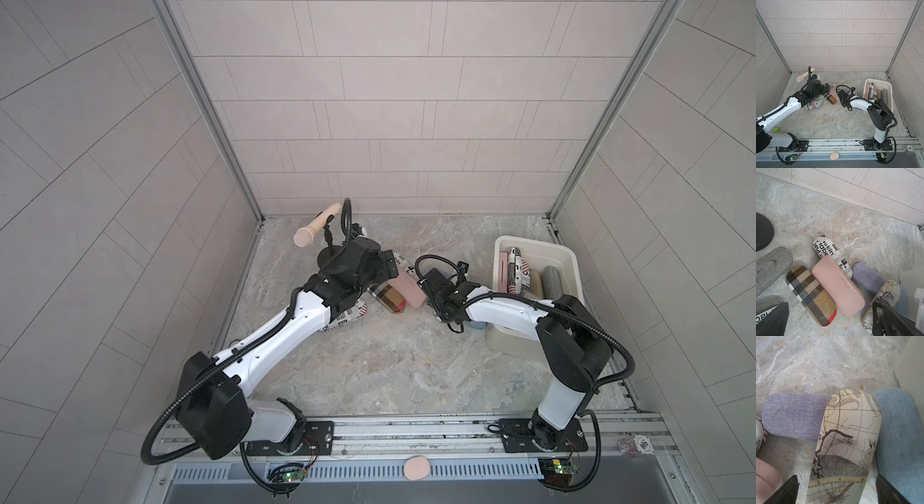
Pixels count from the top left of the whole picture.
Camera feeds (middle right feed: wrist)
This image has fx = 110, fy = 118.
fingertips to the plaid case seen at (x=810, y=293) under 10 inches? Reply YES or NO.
YES
